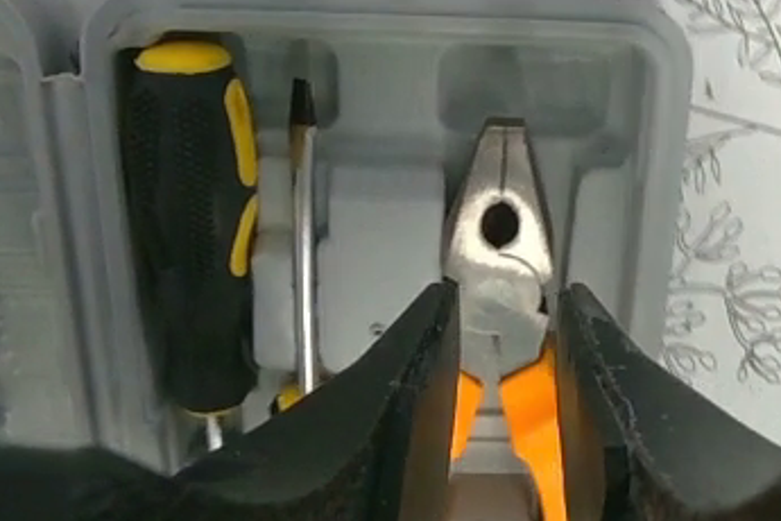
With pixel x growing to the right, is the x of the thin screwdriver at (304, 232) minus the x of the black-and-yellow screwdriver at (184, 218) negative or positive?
positive
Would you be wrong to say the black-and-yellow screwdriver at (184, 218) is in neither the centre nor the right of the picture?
no
